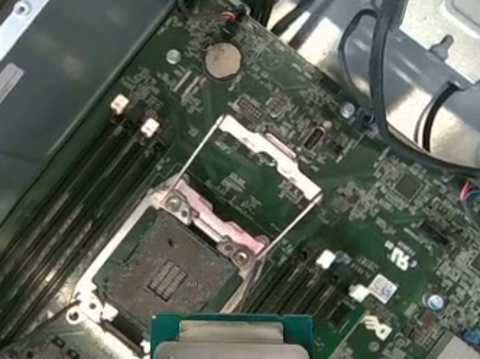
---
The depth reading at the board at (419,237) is 32.1 centimeters.
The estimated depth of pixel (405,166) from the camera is 32.2 centimeters.
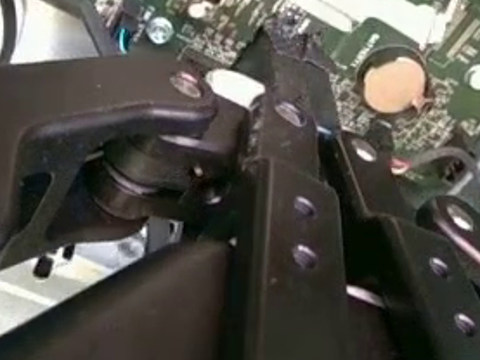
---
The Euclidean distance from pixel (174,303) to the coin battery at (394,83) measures 15.2 centimeters.
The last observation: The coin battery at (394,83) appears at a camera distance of 21.2 centimeters.
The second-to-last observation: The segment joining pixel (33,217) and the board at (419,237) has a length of 21.1 centimeters.
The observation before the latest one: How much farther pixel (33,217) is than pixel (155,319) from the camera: 14.7 centimeters.
